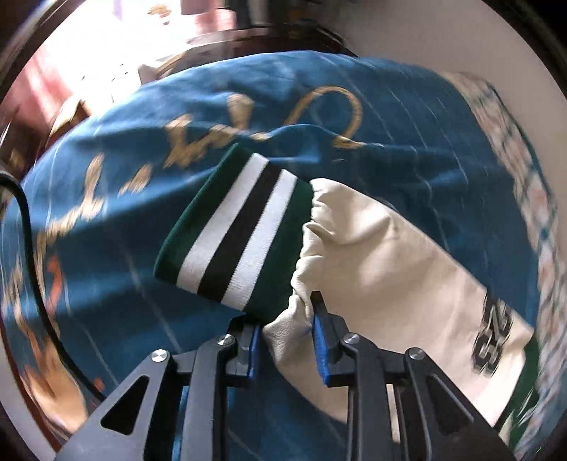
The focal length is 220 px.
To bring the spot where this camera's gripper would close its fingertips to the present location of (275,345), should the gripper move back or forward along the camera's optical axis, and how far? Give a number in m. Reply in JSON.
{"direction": "back", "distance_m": 0.040}

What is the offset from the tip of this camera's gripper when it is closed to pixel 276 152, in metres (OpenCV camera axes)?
(-0.005, -0.092, 0.006)

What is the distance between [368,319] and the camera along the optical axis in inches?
4.73

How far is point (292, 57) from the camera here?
0.164 meters

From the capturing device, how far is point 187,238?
90 mm

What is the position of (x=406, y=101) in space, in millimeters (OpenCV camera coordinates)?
(136, -153, 181)

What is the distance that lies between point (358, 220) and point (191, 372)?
0.118 m

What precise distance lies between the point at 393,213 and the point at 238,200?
0.330 ft

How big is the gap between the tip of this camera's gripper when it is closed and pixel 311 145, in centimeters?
10.2

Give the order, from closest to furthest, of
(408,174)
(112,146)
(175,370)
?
(175,370), (112,146), (408,174)

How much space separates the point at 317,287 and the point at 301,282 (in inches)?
0.73

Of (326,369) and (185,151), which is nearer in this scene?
(326,369)

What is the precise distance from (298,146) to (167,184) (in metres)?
0.090

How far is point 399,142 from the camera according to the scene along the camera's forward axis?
0.160 m

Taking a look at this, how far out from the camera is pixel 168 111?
0.415 feet

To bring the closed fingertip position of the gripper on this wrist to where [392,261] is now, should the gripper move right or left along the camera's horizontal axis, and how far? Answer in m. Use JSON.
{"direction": "right", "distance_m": 0.069}

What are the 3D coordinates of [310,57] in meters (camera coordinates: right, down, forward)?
(0.026, -0.188, 0.168)

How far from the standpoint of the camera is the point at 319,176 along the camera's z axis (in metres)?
0.139

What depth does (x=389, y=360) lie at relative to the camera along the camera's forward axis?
65mm

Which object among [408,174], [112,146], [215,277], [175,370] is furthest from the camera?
[408,174]

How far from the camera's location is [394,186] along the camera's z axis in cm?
15.7

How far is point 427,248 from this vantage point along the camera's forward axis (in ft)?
0.447

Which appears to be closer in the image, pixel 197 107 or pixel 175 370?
pixel 175 370

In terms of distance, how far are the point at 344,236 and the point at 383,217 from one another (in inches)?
1.26

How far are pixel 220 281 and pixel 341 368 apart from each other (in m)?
0.059

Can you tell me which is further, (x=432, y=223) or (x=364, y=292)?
(x=432, y=223)

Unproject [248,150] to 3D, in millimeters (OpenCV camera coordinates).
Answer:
(-21, -50, 116)
